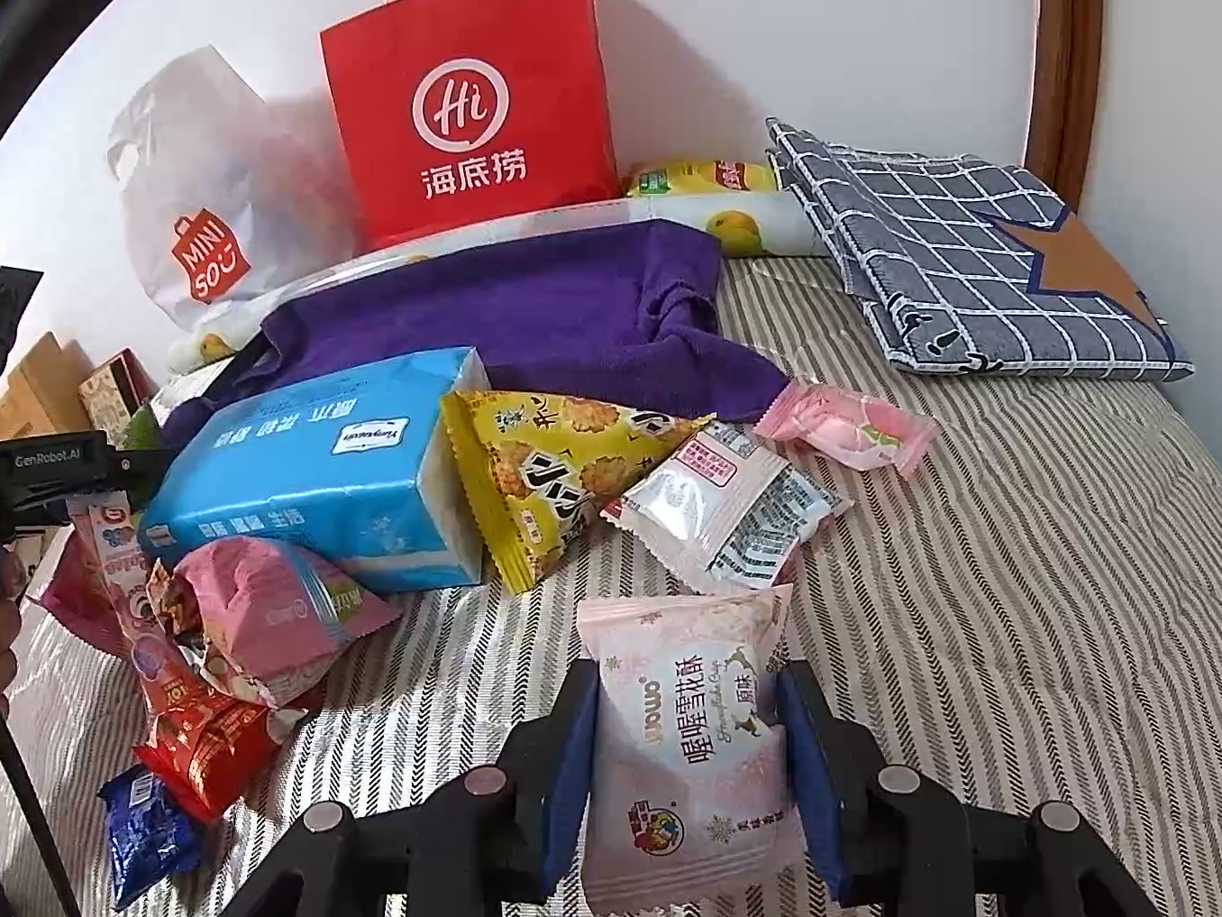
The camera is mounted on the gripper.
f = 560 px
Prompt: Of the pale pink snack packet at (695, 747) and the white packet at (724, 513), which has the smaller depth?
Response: pale pink snack packet

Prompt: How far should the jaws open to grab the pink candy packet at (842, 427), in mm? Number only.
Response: 29

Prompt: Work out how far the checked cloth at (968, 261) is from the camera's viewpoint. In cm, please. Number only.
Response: 31.0

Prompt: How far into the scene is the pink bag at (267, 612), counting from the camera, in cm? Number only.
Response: 12.4

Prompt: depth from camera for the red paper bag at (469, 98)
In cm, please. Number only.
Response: 31.3

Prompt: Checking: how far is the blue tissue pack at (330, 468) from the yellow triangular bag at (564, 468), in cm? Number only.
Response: 8.0

